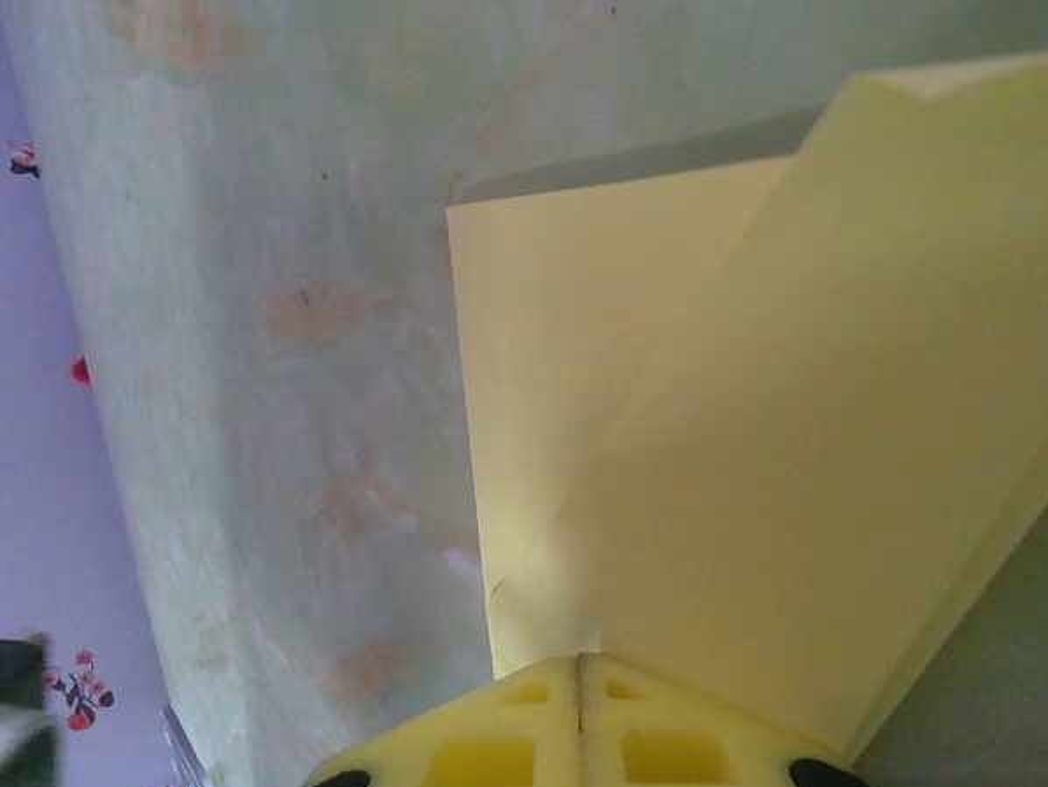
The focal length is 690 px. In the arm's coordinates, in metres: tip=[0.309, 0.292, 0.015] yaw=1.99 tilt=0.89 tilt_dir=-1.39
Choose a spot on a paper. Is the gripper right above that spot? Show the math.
Paper: at (789, 440)
Going straight down, the gripper lands at: (599, 677)
Error right in the image ≈ 0.029 m
Error up in the image ≈ 0.041 m
Image right, in the arm's axes = (cos(yaw), sin(yaw)) = (cos(1.99), sin(1.99)) = (-0.407, 0.913)
Image up, in the arm's axes = (-sin(yaw), cos(yaw)) = (-0.913, -0.407)
Move = error right · image right + error up · image up = 0.029 · (-0.407, 0.913) + 0.041 · (-0.913, -0.407) = (-0.049, 0.010) m
Target = tip + move = (0.309, 0.292) + (-0.049, 0.010) = (0.260, 0.302) m
Distance to move = √((-0.049)² + 0.010²) = 0.050 m
Lined up (within 0.02 m)? 0.050 ≥ 0.02, so no
